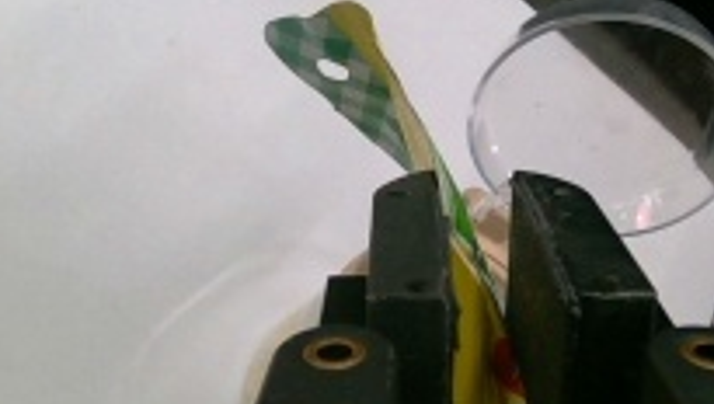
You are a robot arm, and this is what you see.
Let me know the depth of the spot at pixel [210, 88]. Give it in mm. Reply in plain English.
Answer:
Seen from the camera, the spot at pixel [210, 88] lies at a depth of 344 mm.
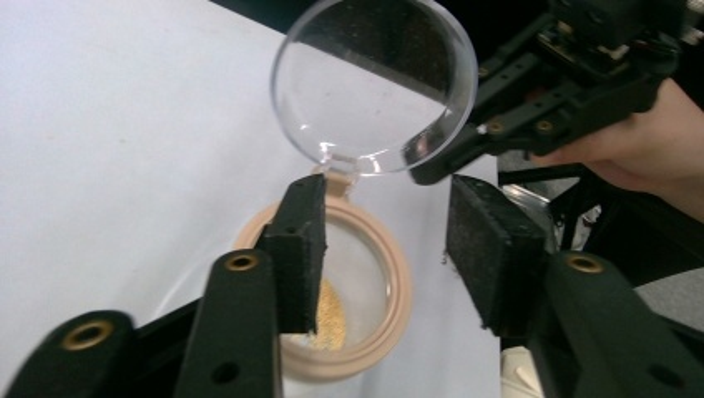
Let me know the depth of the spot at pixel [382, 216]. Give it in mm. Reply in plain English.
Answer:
Seen from the camera, the spot at pixel [382, 216] lies at a depth of 295 mm.
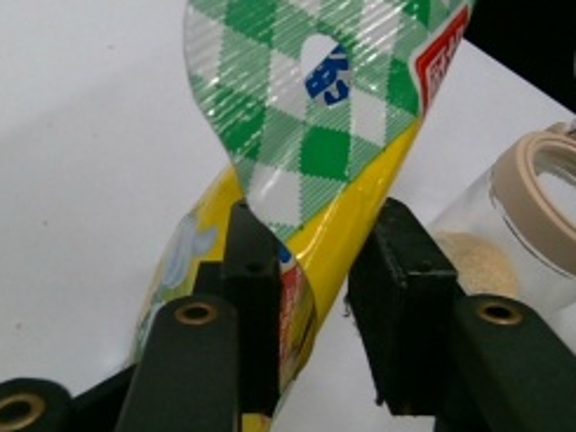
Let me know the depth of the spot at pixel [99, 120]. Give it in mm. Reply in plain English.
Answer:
Seen from the camera, the spot at pixel [99, 120] lies at a depth of 279 mm.
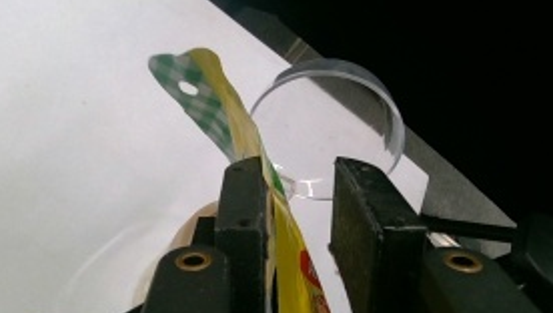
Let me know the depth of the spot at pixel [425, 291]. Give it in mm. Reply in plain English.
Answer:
Seen from the camera, the spot at pixel [425, 291] lies at a depth of 72 mm.
